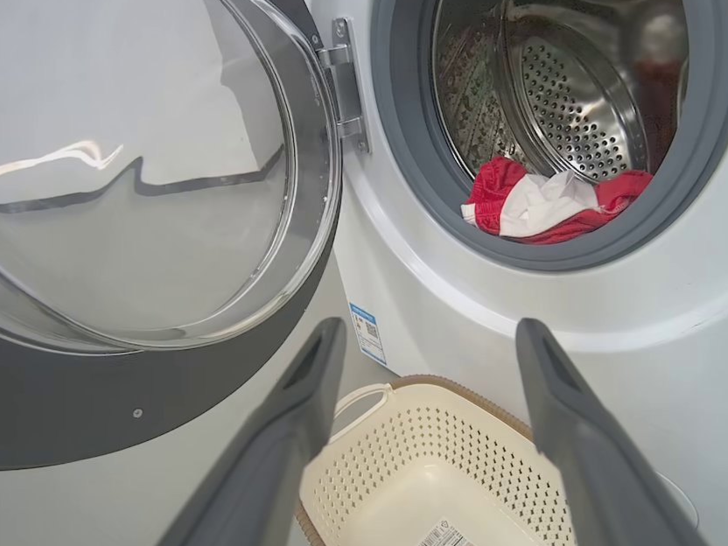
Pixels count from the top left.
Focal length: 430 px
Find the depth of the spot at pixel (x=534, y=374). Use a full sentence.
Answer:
Relative to the camera, the spot at pixel (x=534, y=374) sits at a depth of 8.4 cm.
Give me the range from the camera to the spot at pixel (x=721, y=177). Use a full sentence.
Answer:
Seen from the camera, the spot at pixel (x=721, y=177) lies at a depth of 25.6 cm.
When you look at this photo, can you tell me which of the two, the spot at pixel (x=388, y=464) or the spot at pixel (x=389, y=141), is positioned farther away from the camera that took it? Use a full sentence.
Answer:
Ranking the spot at pixel (x=388, y=464) and the spot at pixel (x=389, y=141) by depth, the farther comes out as the spot at pixel (x=388, y=464).
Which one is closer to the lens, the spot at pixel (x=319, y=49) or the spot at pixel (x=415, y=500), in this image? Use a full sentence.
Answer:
Between the spot at pixel (x=319, y=49) and the spot at pixel (x=415, y=500), the one more in the foreground is the spot at pixel (x=319, y=49).
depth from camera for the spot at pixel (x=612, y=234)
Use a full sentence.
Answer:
The z-distance from the camera to the spot at pixel (x=612, y=234) is 32.8 cm.
